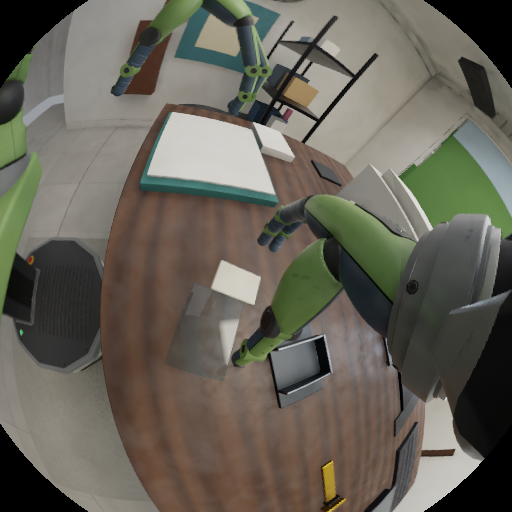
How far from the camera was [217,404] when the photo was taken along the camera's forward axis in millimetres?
182

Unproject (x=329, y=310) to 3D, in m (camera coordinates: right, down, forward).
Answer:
(0.147, 0.109, 0.337)

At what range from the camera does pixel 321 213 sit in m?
0.093

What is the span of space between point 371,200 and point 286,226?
394 millimetres

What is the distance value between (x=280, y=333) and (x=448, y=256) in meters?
0.092

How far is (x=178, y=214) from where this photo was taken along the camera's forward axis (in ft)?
0.934

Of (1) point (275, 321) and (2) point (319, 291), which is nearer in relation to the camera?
(2) point (319, 291)

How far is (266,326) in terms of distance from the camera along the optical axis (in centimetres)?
10.4

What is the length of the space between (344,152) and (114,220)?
3013 millimetres

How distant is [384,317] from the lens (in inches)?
1.91

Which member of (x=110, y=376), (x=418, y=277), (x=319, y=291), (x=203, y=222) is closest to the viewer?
(x=418, y=277)

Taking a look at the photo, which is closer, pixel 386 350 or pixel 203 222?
pixel 203 222

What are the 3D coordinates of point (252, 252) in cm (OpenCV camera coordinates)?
(-0.6, -0.6, 31.7)

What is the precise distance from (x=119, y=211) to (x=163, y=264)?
0.124 meters

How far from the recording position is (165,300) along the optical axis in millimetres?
219

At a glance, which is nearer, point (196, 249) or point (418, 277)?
point (418, 277)

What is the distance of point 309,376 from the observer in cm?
24.6

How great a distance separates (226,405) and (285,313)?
200 mm

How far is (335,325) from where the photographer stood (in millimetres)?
327

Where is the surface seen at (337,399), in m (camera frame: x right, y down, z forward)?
(0.155, 0.272, 0.251)

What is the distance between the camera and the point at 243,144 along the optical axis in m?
0.429

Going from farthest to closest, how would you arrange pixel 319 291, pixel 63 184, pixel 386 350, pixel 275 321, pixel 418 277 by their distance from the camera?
pixel 63 184 → pixel 386 350 → pixel 275 321 → pixel 319 291 → pixel 418 277

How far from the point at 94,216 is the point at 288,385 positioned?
137.7cm
